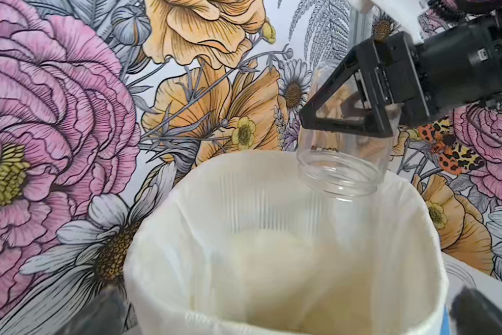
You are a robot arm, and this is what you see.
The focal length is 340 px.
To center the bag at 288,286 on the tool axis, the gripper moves 7 millimeters to the left and 323 millimeters down.
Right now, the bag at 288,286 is 418 millimeters from the gripper tips.
